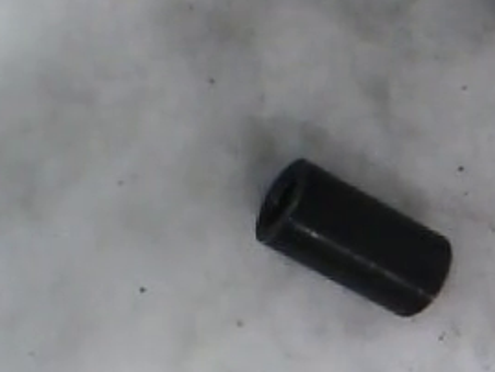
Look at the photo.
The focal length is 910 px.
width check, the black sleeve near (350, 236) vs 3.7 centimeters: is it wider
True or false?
False
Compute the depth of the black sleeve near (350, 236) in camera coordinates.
0.160 meters
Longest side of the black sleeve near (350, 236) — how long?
0.036 meters
